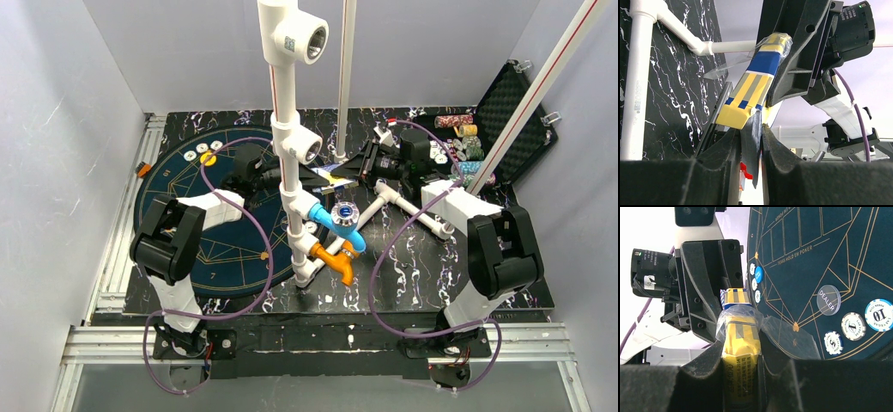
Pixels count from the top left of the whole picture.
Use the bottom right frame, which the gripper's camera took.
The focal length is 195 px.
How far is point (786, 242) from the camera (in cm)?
44.2
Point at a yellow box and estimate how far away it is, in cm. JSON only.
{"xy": [739, 371], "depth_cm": 8.8}
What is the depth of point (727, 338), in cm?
10.0
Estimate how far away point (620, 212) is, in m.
0.613
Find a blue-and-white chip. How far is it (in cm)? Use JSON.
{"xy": [880, 314], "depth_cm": 23.5}
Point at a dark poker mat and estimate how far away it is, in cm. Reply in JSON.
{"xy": [842, 250], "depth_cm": 29.1}
